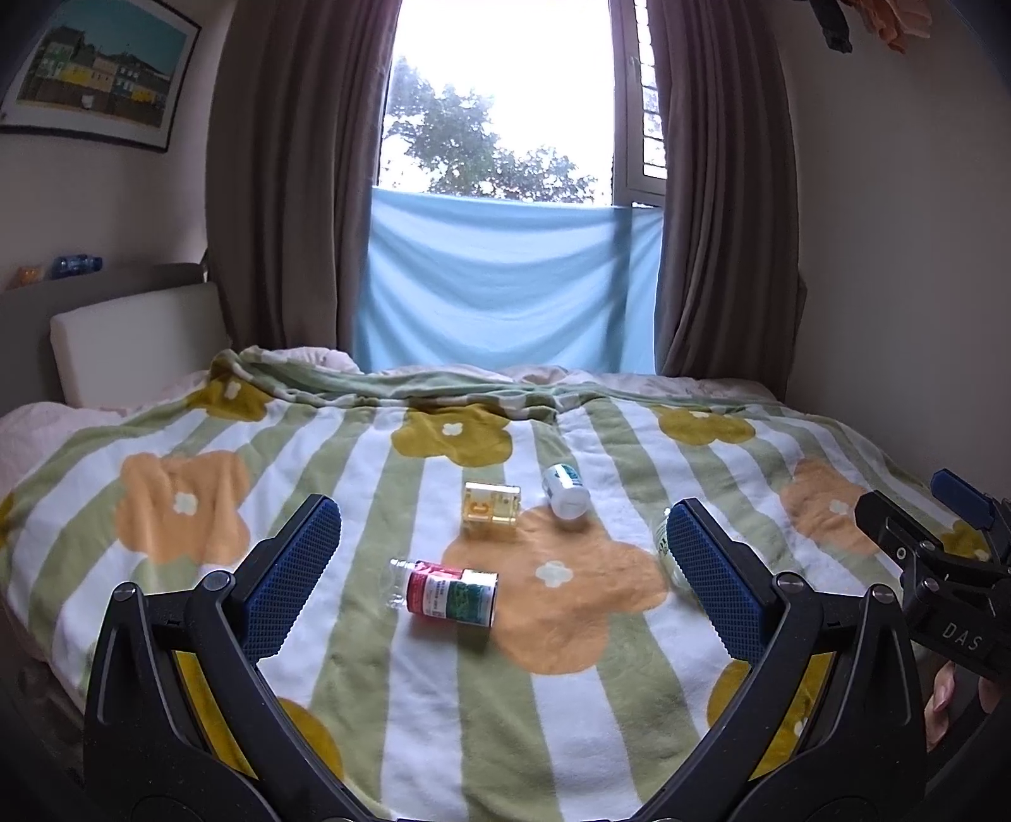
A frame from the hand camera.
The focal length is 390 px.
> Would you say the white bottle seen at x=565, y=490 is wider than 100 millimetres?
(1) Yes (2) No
(2) No
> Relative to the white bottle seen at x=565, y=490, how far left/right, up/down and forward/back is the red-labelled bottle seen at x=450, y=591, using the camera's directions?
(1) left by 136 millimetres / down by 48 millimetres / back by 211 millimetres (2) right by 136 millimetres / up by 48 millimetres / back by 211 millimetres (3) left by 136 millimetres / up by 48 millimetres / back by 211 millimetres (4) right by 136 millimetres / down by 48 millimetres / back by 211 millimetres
(1) left by 136 millimetres / down by 48 millimetres / back by 211 millimetres
